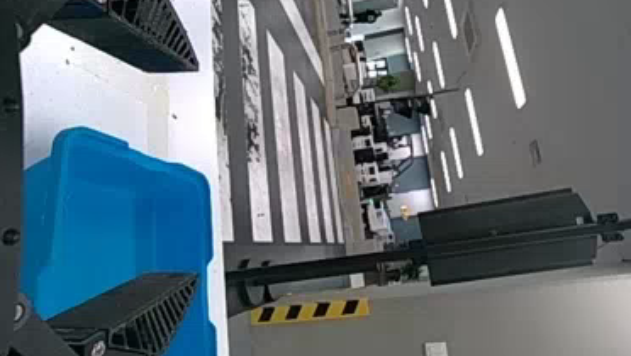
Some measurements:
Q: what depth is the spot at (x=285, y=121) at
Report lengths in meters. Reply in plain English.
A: The depth is 4.11 metres.
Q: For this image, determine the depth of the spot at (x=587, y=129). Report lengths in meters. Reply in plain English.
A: Roughly 2.96 metres from the viewpoint.
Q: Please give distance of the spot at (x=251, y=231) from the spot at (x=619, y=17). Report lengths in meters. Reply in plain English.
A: Estimated: 2.97 metres.
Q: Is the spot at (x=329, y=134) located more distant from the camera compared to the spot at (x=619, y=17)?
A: yes
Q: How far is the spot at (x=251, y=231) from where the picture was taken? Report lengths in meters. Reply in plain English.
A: The spot at (x=251, y=231) sits about 2.77 metres away.
